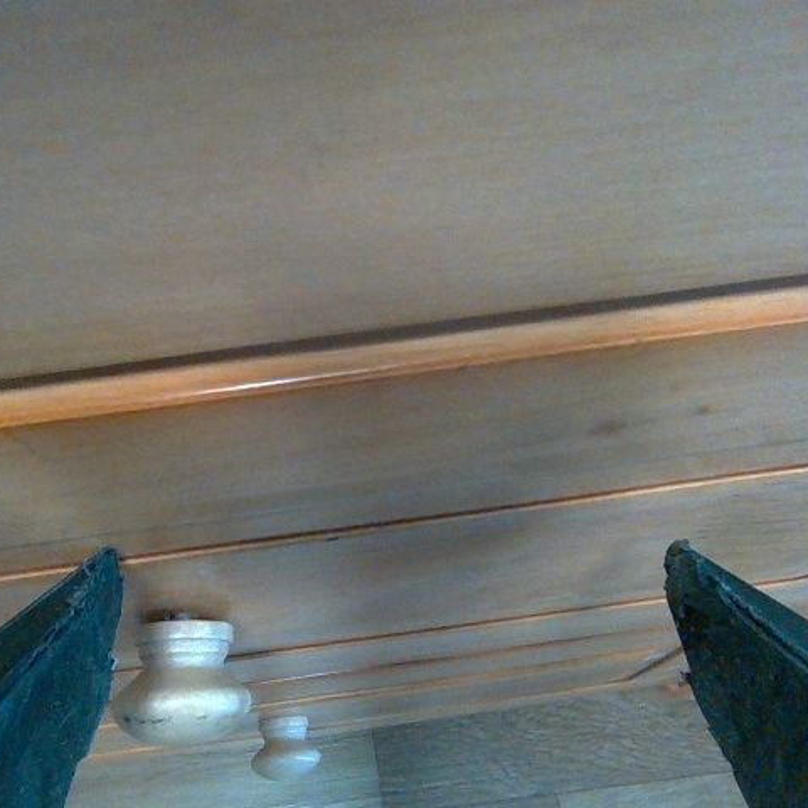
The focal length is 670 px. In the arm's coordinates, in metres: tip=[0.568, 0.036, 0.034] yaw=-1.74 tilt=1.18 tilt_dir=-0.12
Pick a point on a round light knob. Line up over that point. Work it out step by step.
Round light knob: at (184, 702)
Going straight down, the gripper lands at: (378, 562)
Offset right in the picture: about -0.033 m
Offset up in the picture: about -0.015 m
Picture right, in the arm's axes = (cos(yaw), sin(yaw)) = (cos(-1.74), sin(-1.74)) = (-0.168, -0.986)
Picture up, in the arm's axes = (-sin(yaw), cos(yaw)) = (0.986, -0.168)
Move = offset right * picture right + offset up * picture up = -0.033 * (-0.168, -0.986) + (-0.015) * (0.986, -0.168) = (-0.009, 0.035) m
Target = tip + move = (0.568, 0.036) + (-0.009, 0.035) = (0.559, 0.071) m
Length of the move = sqrt((-0.009)^2 + 0.035^2) = 0.036 m
Already lined up (within 0.02 m)? 0.036 >= 0.02, so no
